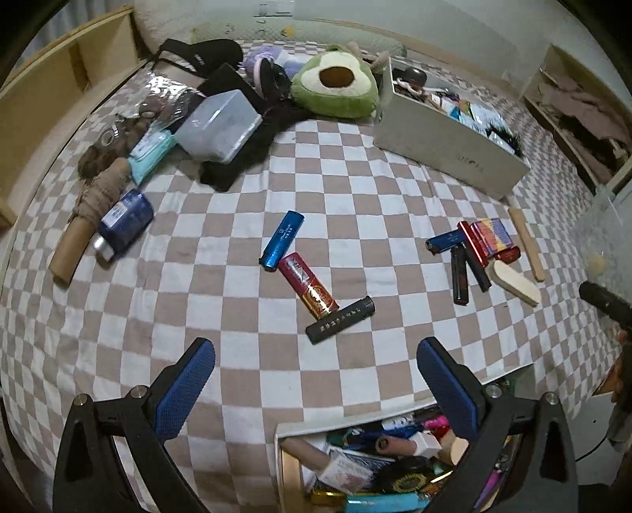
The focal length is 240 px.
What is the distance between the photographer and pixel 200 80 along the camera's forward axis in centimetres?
33.9

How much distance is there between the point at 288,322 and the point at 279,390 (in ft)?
0.23

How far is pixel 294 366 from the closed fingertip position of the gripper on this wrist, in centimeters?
11.6

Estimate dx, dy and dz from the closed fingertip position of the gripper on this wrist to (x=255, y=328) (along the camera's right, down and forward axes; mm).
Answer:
(-59, 25, 108)

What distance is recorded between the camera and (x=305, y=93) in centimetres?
35.8

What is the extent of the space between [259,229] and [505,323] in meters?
0.37

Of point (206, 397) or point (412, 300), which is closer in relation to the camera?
point (206, 397)

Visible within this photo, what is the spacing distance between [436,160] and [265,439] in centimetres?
48.6

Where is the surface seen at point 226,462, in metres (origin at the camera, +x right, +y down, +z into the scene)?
(-0.084, 0.185, 0.168)

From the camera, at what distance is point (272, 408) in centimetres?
20.4

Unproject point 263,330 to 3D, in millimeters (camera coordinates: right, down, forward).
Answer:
(-51, 61, 239)

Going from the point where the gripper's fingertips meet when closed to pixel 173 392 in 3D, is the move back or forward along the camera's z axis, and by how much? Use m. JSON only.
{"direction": "back", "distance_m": 0.063}

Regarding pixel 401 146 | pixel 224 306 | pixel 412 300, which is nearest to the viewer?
pixel 224 306

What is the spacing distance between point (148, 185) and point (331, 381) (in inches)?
14.59

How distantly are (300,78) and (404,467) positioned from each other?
57.3 cm

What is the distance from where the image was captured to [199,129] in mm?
255

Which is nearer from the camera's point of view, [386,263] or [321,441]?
[321,441]

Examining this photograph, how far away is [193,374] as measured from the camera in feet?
0.28

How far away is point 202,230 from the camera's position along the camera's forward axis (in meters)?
0.28

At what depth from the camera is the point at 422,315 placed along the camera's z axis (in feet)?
0.87

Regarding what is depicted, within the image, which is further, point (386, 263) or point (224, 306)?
point (386, 263)

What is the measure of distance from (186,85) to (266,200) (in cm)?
33.2

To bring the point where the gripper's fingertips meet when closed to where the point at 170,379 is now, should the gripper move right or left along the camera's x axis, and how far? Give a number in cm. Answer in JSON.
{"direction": "left", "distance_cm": 5.4}

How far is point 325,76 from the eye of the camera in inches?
13.43

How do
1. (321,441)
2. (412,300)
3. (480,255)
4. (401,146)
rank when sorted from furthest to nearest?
(401,146), (480,255), (412,300), (321,441)

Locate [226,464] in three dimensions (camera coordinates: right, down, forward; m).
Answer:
(-0.084, 0.187, 0.167)

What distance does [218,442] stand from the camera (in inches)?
6.95
